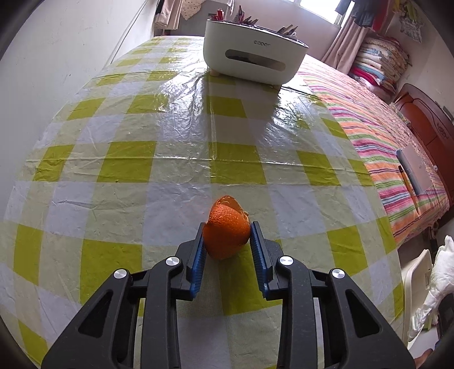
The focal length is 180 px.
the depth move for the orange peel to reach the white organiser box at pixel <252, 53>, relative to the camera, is farther
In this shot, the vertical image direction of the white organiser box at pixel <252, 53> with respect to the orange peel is up.
